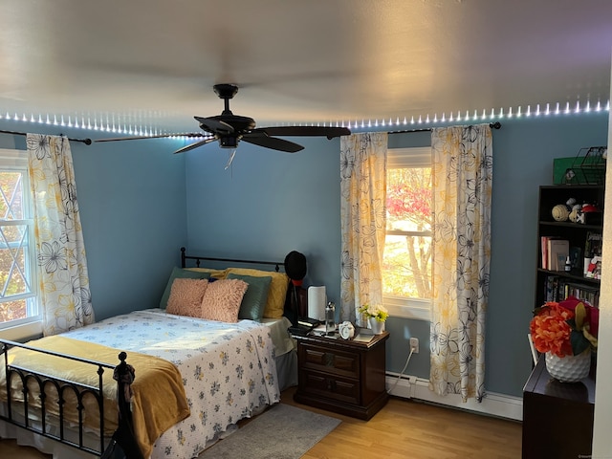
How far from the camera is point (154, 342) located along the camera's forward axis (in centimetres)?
356

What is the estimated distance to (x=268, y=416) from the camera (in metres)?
3.82

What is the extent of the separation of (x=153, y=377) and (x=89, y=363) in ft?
1.26

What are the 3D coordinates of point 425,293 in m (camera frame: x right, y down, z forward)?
(0.98, 0.52, 4.05)

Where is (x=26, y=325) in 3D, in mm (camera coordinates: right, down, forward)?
(-2146, 737, 3785)

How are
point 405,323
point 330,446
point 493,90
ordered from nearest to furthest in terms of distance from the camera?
point 493,90 < point 330,446 < point 405,323

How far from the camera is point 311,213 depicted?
4453 mm

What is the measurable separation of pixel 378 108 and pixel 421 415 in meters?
2.37

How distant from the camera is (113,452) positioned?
258 centimetres

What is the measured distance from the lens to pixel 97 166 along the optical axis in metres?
4.25

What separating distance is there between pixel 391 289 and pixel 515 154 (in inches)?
57.3

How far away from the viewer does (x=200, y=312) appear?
429 cm

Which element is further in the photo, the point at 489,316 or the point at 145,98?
the point at 489,316

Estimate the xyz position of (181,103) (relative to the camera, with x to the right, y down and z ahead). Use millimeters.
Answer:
(-769, -775, 3039)

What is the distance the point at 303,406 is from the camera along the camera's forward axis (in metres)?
3.99

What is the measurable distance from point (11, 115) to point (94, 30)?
2.26m

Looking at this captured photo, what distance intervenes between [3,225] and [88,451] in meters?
1.88

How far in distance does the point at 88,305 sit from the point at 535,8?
3.85 metres

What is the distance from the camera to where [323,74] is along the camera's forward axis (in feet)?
7.57

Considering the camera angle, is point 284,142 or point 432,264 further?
point 432,264

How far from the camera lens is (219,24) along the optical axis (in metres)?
1.64

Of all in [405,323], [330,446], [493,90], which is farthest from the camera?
[405,323]

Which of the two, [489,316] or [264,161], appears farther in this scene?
[264,161]
